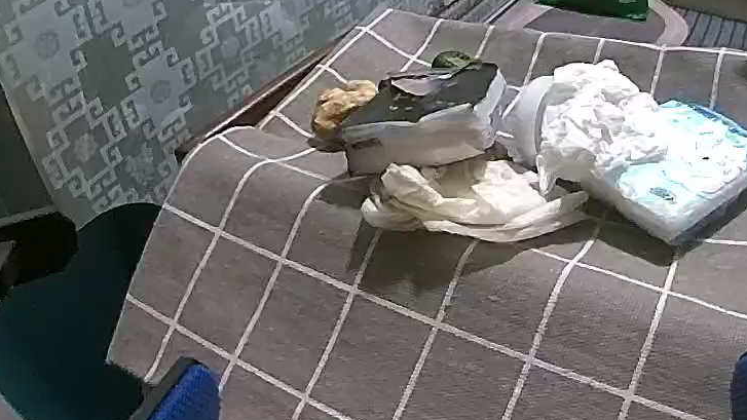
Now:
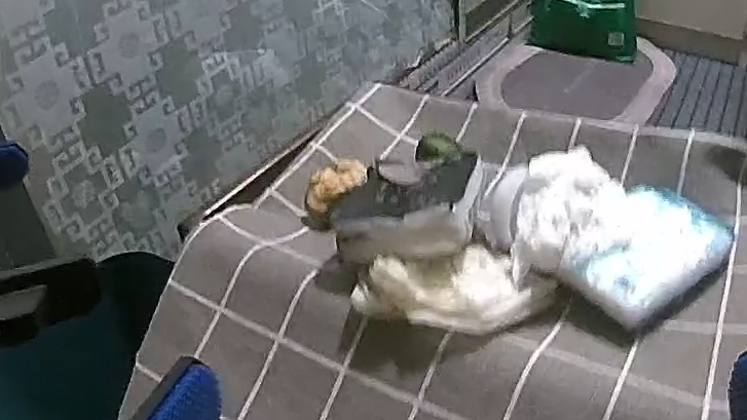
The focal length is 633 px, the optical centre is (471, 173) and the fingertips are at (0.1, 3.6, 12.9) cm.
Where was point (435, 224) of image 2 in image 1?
[453, 126]
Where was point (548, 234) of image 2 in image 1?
[578, 140]
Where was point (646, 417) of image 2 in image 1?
[694, 335]
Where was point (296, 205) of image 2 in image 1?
[302, 127]
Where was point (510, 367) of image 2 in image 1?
[539, 282]
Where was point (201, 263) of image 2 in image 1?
[199, 183]
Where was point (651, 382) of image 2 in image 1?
[697, 299]
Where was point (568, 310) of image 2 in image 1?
[600, 226]
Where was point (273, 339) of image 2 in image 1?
[276, 261]
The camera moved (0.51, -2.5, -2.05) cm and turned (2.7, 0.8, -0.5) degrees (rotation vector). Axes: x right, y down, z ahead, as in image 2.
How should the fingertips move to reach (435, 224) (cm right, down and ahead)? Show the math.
Match in image 1: (453, 126)
Lens distortion: small
With the camera's turn undone = (453, 126) rotated by (-2.7, -0.8, 0.5) degrees = (444, 156)
Parallax in y = 156 - 224 = -68 px
Pixels from centre = 156 - 173 = -17 px
Depth = (focal length * move down - pixels from centre * move ahead) / parallax = (633 * (-2.5) - (-17) * (-2.05)) / (-68) = (-1582.5 - 34.85) / (-68) = -1617.35 / (-68) = 23.8 cm
Right of the camera = (x - centre x) * depth / focal length = (435 - 471) * 23.8 / 633 = -1.4 cm
Down from the camera = (y - centre y) * depth / focal length = (224 - 173) * 23.8 / 633 = 1.9 cm
From the fingertips = (right, down, depth) - fingertips = (-1.4, 1.9, 23.8) - (0.1, 3.6, 12.9) = (-1.5, -1.7, 10.9) cm
Would the fingertips close on that exact spot? no
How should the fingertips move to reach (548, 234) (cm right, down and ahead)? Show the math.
Match in image 1: (578, 140)
Lens distortion: small
With the camera's turn undone = (578, 140) rotated by (-2.7, -0.8, 0.5) degrees = (569, 171)
Parallax in y = 171 - 234 = -63 px
Pixels from centre = 171 - 173 = -2 px
Depth = (focal length * move down - pixels from centre * move ahead) / parallax = (633 * (-2.5) - (-2) * (-2.05)) / (-63) = (-1582.5 - 4.1) / (-63) = -1586.6 / (-63) = 25.2 cm
Right of the camera = (x - centre x) * depth / focal length = (548 - 471) * 25.2 / 633 = 3.1 cm
Down from the camera = (y - centre y) * depth / focal length = (234 - 173) * 25.2 / 633 = 2.4 cm
From the fingertips = (right, down, depth) - fingertips = (3.1, 2.4, 25.2) - (0.1, 3.6, 12.9) = (3.0, -1.2, 12.3) cm
Would the fingertips close on that exact spot? no
